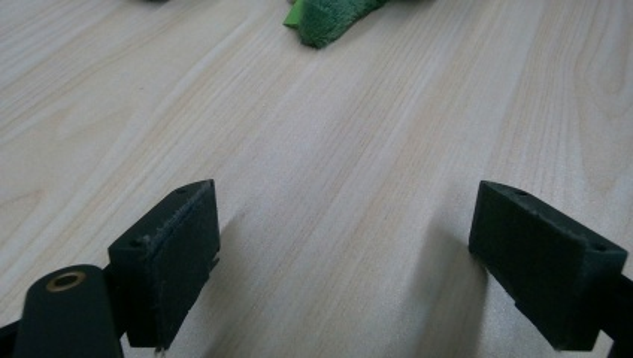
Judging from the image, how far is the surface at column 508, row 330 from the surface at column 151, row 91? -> About 15cm, straight-line.
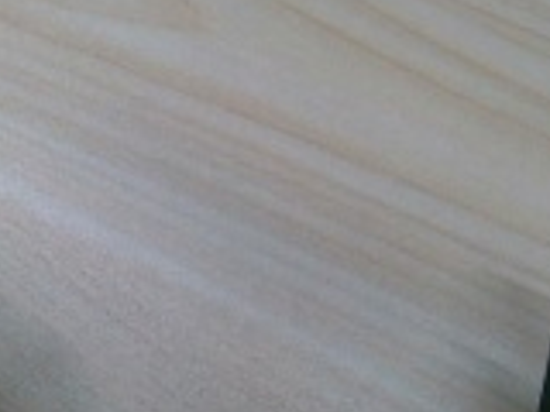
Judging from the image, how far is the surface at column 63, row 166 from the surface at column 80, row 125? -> About 1cm, straight-line.
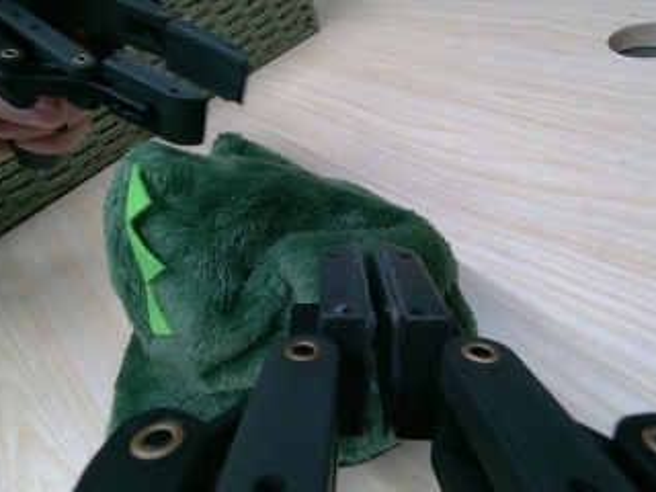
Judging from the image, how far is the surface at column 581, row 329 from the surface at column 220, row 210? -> About 17cm, straight-line.
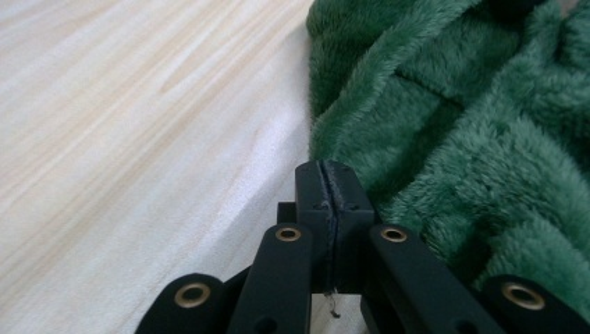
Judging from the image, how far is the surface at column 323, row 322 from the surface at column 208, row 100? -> About 10cm, straight-line.
